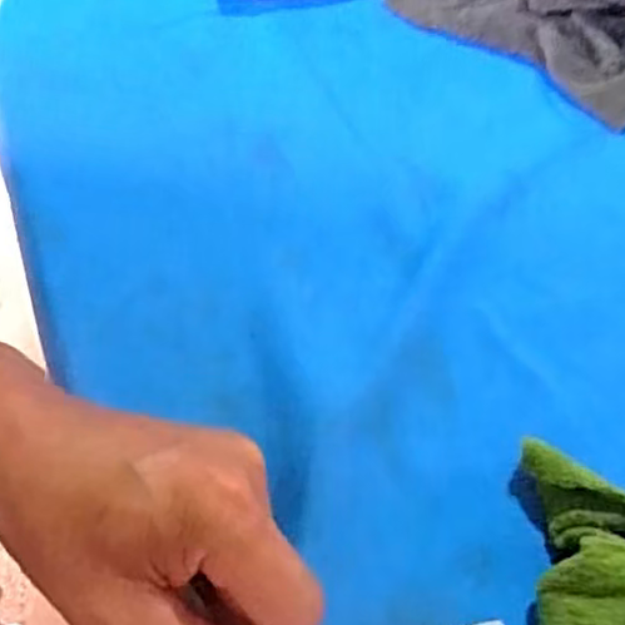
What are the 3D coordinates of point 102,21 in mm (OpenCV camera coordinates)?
(-119, -165, 438)

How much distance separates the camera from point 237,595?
0.874 ft

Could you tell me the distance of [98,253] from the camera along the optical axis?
0.380 metres

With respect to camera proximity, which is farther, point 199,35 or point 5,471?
point 199,35

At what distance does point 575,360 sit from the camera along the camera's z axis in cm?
39.9

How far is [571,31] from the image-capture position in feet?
1.585

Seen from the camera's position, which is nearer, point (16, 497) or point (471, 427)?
point (16, 497)

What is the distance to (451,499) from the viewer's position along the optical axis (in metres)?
0.354

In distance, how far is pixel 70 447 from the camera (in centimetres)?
26.9

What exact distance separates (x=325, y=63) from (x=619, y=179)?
0.536 ft

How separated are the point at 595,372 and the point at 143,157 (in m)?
0.237

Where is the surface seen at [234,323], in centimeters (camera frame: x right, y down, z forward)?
(-3.7, 0.5, 37.5)

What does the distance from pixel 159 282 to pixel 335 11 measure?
20.1cm

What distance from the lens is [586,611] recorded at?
0.320 metres

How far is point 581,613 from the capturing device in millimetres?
320

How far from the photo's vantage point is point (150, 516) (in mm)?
257

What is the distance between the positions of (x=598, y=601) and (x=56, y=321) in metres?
0.238

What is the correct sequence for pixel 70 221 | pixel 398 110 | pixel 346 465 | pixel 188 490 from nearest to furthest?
1. pixel 188 490
2. pixel 346 465
3. pixel 70 221
4. pixel 398 110

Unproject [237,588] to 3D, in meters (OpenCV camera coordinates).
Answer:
(-0.025, 0.085, 0.265)

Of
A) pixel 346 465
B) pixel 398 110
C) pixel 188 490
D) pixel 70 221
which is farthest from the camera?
pixel 398 110

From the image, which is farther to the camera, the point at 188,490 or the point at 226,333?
the point at 226,333

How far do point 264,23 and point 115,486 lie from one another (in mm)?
298

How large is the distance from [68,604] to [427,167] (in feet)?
0.898
